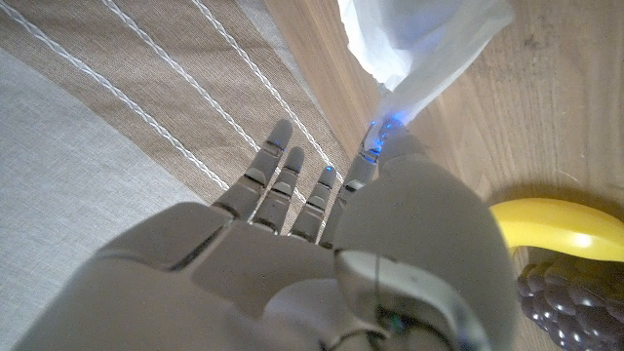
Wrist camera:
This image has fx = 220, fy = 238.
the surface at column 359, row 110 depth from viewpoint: 362 mm
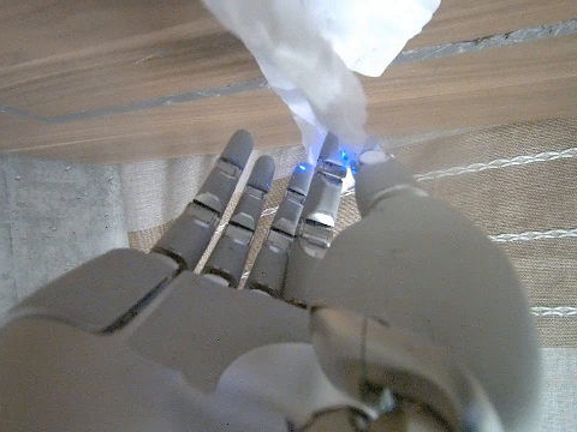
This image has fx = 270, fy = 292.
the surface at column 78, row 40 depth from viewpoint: 170 mm
